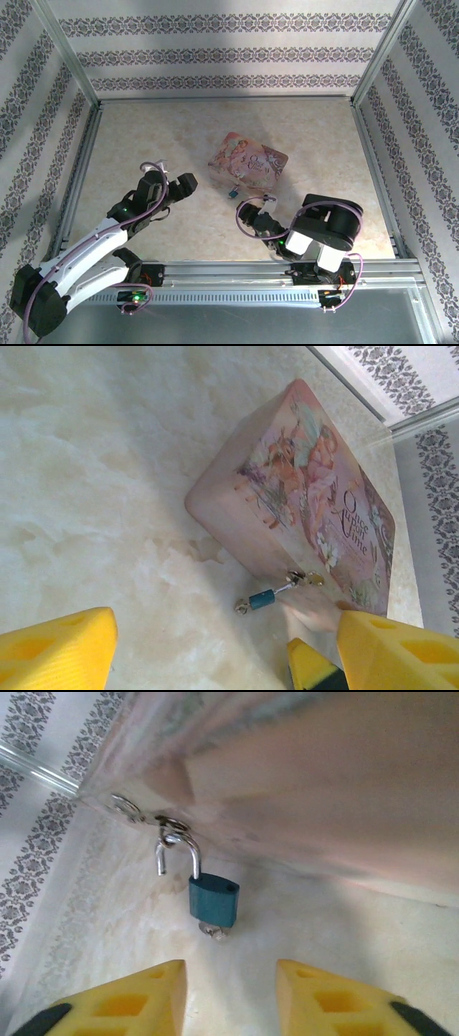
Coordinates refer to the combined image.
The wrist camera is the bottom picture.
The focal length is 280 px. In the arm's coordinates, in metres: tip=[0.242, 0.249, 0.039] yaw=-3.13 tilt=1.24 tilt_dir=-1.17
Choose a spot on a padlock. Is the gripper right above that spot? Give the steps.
Padlock: pixel (212, 898)
Going straight down, the gripper lands at: (292, 987)
Error right in the image ~ -0.020 m
Error up in the image ~ 0.038 m
Image right, in the arm's axes = (cos(yaw), sin(yaw)) = (cos(-3.13), sin(-3.13)) = (-1.000, -0.012)
Image up, in the arm's axes = (-sin(yaw), cos(yaw)) = (0.012, -1.000)
Move = error right * image right + error up * image up = -0.020 * (-1.000, -0.012) + 0.038 * (0.012, -1.000) = (0.020, -0.038) m
Target = tip + move = (0.242, 0.249) + (0.020, -0.038) = (0.262, 0.211) m
Length of the move = sqrt(0.020**2 + (-0.038)**2) = 0.043 m
Lined up (within 0.02 m)? 0.043 >= 0.02, so no
